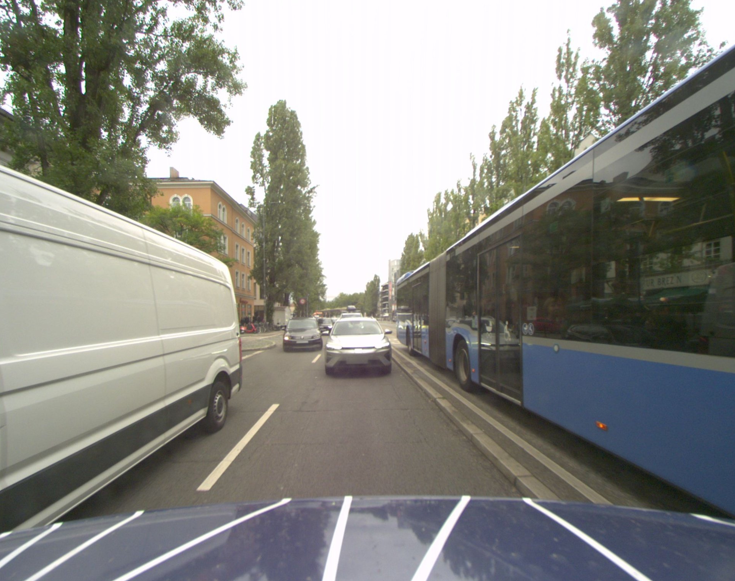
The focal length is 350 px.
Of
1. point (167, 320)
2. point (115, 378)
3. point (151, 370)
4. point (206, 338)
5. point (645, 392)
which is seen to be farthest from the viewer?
point (206, 338)

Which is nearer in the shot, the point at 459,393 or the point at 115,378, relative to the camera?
the point at 115,378

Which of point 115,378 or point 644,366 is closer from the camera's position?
point 644,366

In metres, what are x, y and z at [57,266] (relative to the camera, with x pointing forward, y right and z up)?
(2.30, -2.14, 0.16)

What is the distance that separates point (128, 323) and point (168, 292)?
82 centimetres

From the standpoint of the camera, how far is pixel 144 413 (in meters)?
2.95

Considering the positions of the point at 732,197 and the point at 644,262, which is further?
the point at 644,262

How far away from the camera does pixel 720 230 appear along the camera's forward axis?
4.08m

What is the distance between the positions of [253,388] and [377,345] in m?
3.28

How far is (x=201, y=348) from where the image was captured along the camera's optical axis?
421cm

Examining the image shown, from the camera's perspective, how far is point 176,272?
3.88 metres

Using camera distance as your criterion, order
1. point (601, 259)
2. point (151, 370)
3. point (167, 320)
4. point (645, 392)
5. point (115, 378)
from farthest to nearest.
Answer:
1. point (601, 259)
2. point (167, 320)
3. point (151, 370)
4. point (115, 378)
5. point (645, 392)

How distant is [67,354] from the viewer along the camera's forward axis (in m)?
2.24

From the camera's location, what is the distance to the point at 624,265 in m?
5.84

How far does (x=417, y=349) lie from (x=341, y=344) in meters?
2.94

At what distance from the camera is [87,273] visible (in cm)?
256

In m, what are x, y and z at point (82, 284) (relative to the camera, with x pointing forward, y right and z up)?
(2.48, -2.13, 0.04)

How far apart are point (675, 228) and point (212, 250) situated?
35.7 m

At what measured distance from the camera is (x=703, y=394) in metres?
1.98

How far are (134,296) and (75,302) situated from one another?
2.31 feet

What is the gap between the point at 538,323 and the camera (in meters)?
4.14

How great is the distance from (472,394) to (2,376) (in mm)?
6175

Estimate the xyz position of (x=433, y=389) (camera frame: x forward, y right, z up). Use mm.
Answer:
(7312, 1367, -2110)
